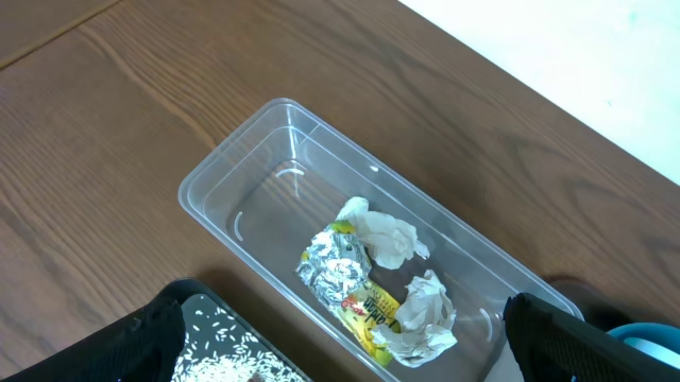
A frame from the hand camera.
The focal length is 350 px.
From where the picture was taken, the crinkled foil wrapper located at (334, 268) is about 31.5 cm away.
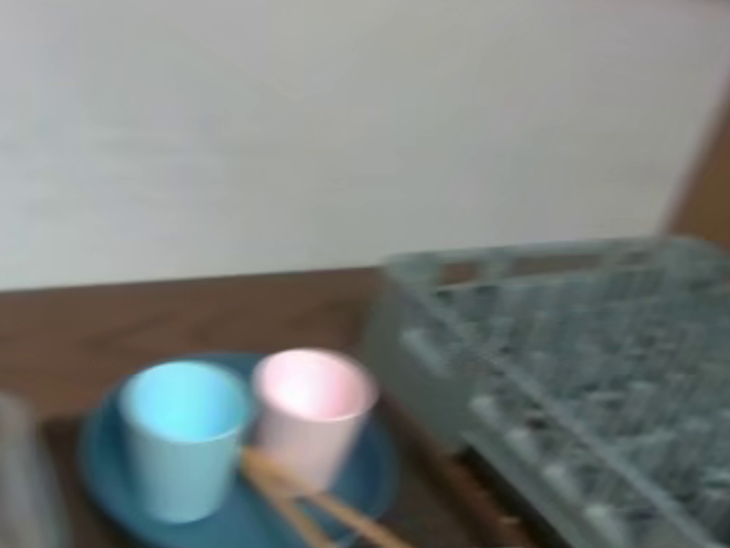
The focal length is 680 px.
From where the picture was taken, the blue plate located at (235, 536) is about 44.1 cm away.
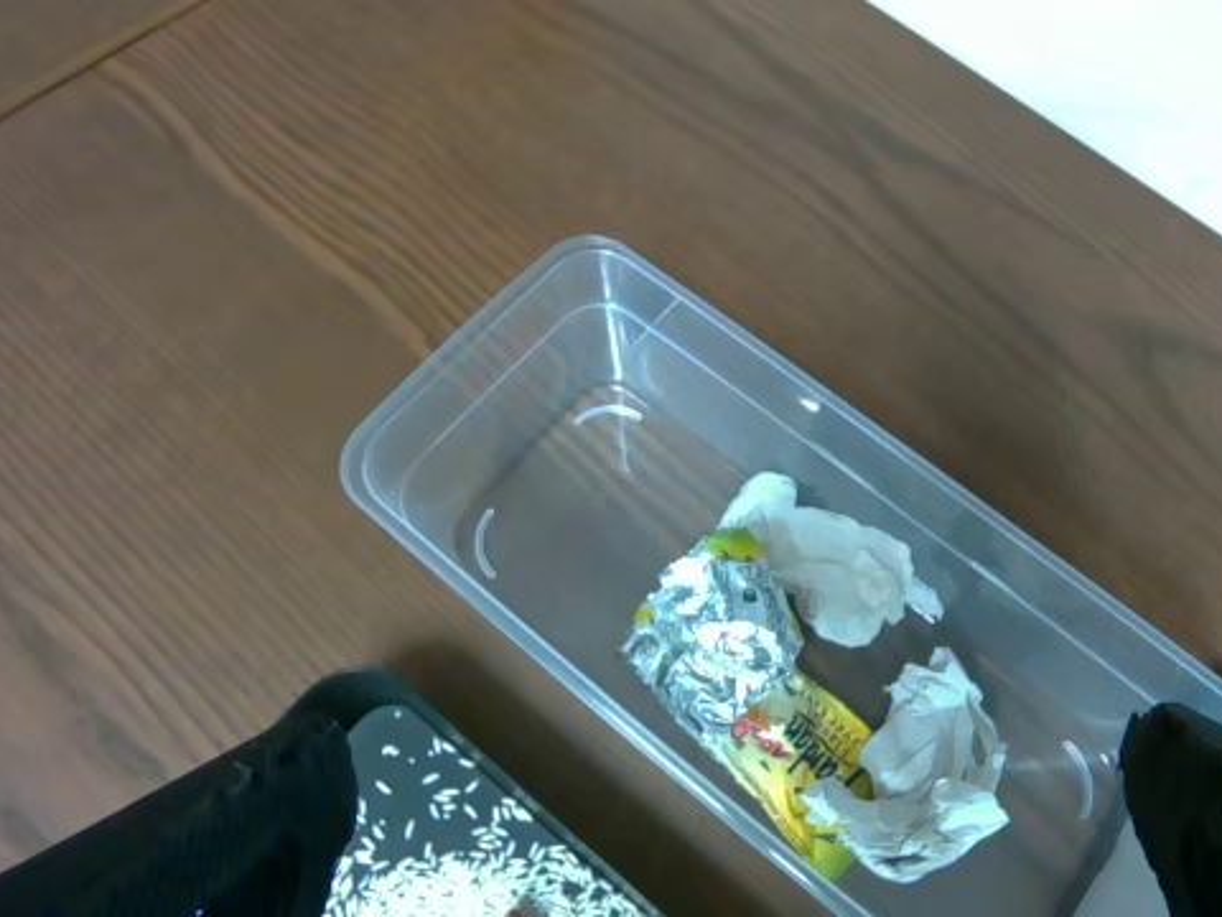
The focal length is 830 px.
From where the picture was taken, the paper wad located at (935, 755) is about 31.7 cm away.
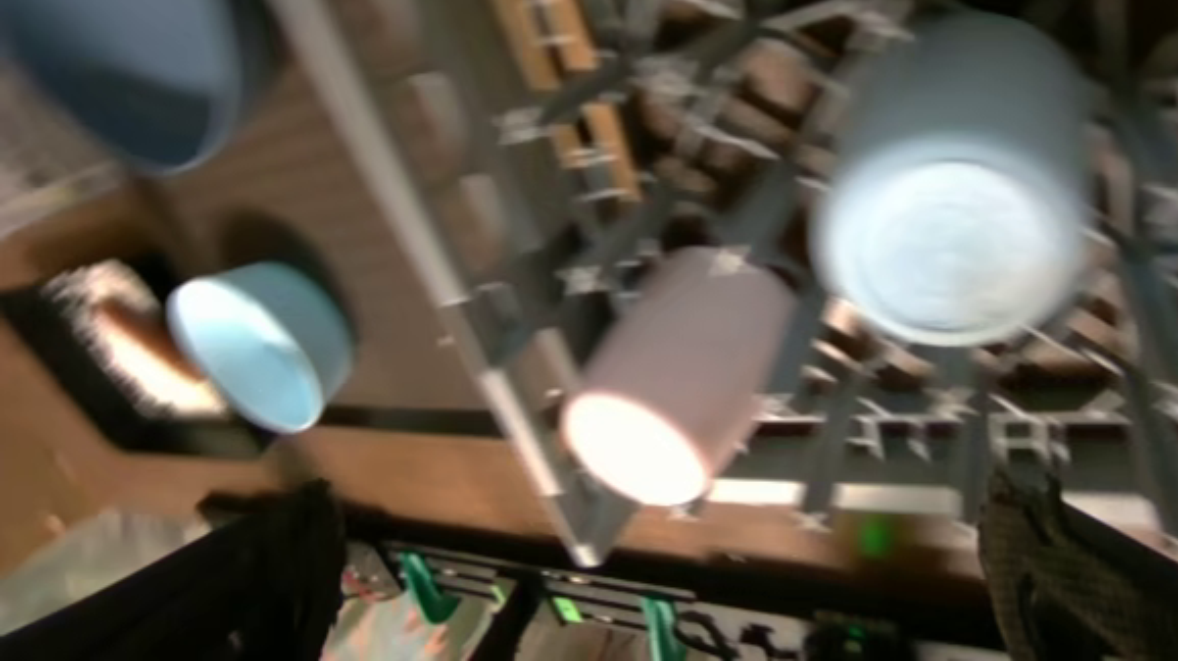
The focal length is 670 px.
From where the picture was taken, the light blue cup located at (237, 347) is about 47.6 cm away.
